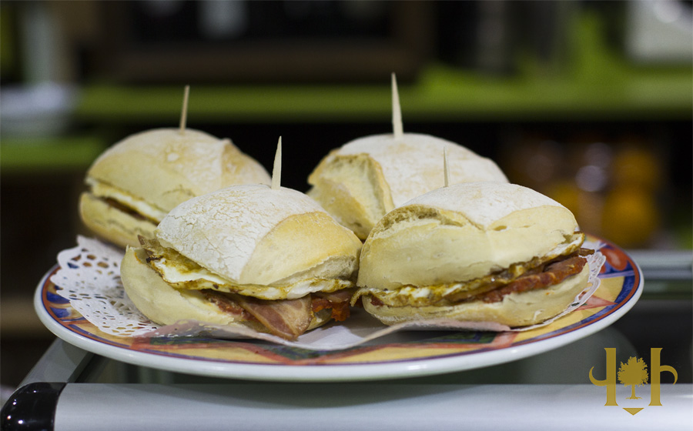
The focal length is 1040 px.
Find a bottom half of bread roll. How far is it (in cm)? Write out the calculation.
Pixel: (489, 304)
Opposite edges: (353, 302), (586, 285)
Size in pixels = √((586 - 353)² + (302 - 285)²) = 234 px
Real size ≈ 9.9 cm
Distance = focal length × real size / size in pixels = 1040 × 9.9 / 234 = 44.0 cm
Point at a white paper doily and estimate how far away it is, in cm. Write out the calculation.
Pixel: (124, 316)
Opposite edges: (58, 293), (586, 301)
Size in pixels = √((586 - 58)² + (301 - 293)²) = 528 px
Real size ≈ 24.5 cm
Distance = focal length × real size / size in pixels = 1040 × 24.5 / 528 = 48.3 cm
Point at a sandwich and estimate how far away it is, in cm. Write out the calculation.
Pixel: (246, 263)
Opposite edges: (121, 268), (356, 261)
Size in pixels = √((356 - 121)² + (268 - 261)²) = 235 px
Real size ≈ 10.4 cm
Distance = focal length × real size / size in pixels = 1040 × 10.4 / 235 = 46.0 cm
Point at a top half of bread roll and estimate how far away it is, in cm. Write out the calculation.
Pixel: (464, 235)
Opposite edges: (361, 255), (572, 215)
Size in pixels = √((572 - 361)² + (255 - 215)²) = 215 px
Real size ≈ 9.2 cm
Distance = focal length × real size / size in pixels = 1040 × 9.2 / 215 = 44.5 cm
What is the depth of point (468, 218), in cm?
44.0
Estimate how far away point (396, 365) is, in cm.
39.8
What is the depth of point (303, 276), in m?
0.464
